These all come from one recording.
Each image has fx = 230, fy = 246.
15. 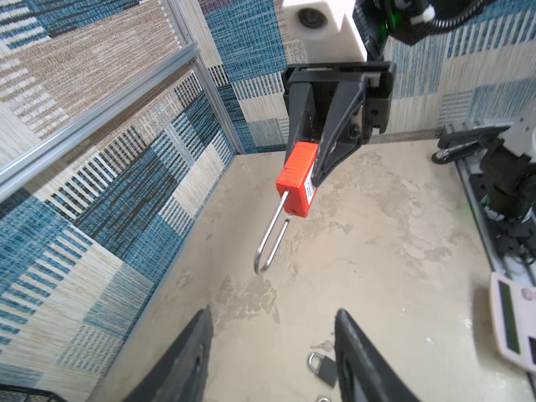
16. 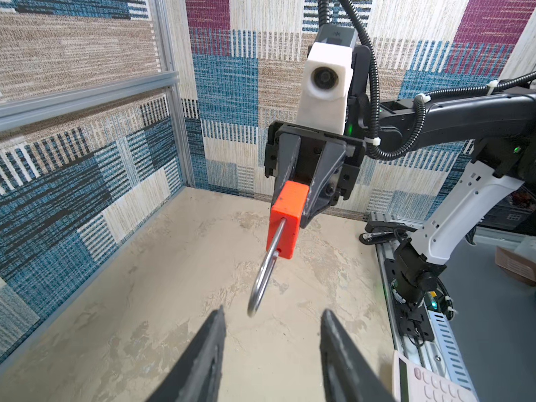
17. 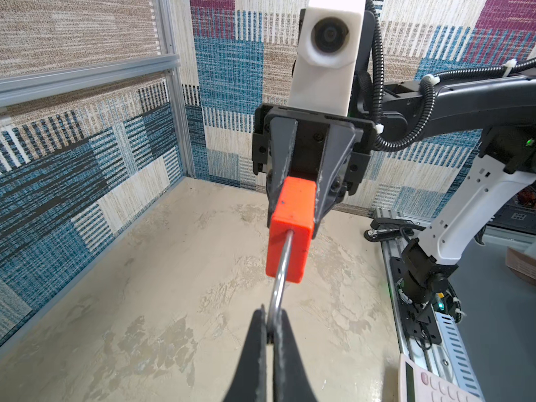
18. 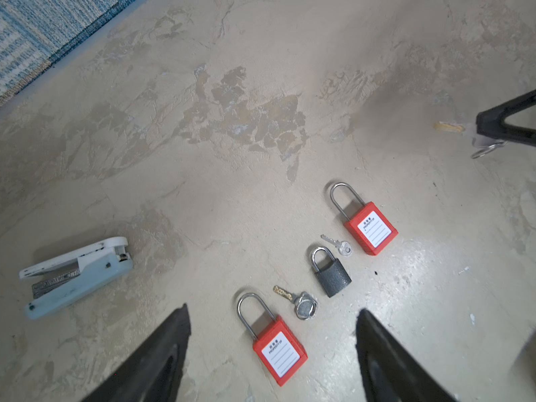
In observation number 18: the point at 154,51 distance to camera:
320 mm
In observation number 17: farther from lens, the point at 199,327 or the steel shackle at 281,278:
the point at 199,327
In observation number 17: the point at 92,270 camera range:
549 mm
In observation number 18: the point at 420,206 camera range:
281 mm
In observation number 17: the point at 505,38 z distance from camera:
474 mm
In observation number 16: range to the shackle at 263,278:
133 mm
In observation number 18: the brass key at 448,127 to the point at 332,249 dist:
219 mm
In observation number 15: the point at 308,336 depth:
422 mm
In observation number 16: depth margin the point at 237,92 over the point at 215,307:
188 mm
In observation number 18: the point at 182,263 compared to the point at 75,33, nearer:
the point at 182,263
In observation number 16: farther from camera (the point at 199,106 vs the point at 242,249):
the point at 199,106
